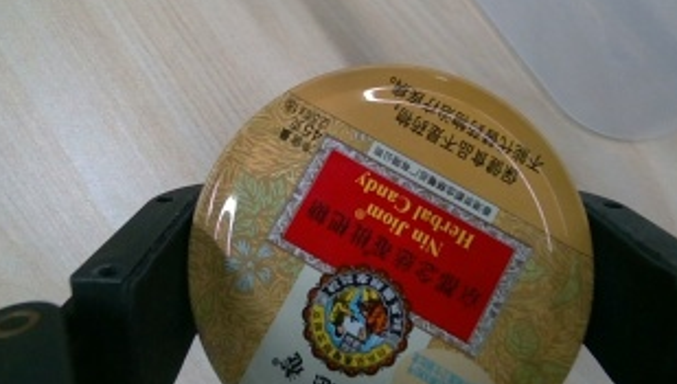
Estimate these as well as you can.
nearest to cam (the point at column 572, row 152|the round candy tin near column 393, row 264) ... The round candy tin near column 393, row 264.
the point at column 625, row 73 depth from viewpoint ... 6 inches.
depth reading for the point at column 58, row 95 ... 6 inches.
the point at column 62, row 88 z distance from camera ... 6 inches.
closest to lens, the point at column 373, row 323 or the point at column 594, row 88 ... The point at column 373, row 323.
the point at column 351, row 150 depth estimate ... 3 inches.
